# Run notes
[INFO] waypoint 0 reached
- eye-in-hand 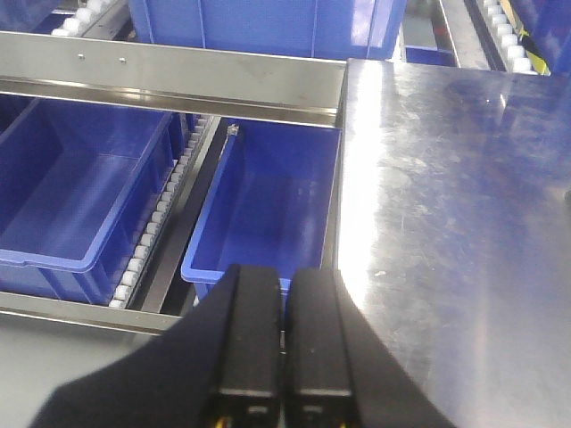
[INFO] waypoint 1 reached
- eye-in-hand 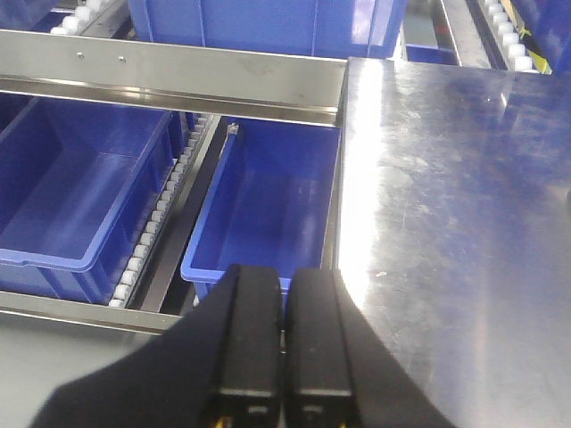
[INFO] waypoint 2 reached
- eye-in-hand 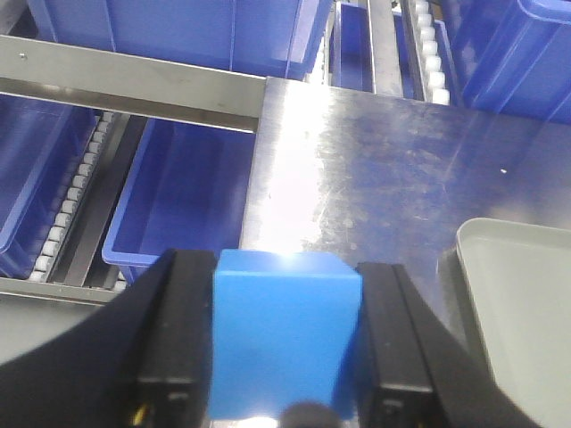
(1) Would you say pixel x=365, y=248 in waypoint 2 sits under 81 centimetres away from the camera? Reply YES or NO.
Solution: YES
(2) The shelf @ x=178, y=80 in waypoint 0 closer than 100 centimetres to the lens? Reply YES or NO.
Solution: YES
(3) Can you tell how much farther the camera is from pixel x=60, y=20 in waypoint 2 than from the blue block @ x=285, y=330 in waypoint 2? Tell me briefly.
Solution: by 38.6 centimetres
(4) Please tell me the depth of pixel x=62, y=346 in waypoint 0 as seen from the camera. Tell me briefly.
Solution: Approximately 96.7 centimetres.
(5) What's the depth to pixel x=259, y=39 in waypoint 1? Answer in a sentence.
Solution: The camera is 53.5 centimetres from pixel x=259, y=39 in waypoint 1.
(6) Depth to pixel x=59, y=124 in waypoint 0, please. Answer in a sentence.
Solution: The depth is 115.1 centimetres.
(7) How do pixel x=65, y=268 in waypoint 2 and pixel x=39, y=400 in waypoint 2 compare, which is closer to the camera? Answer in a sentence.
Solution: Pixel x=39, y=400 in waypoint 2 is closer to the camera.
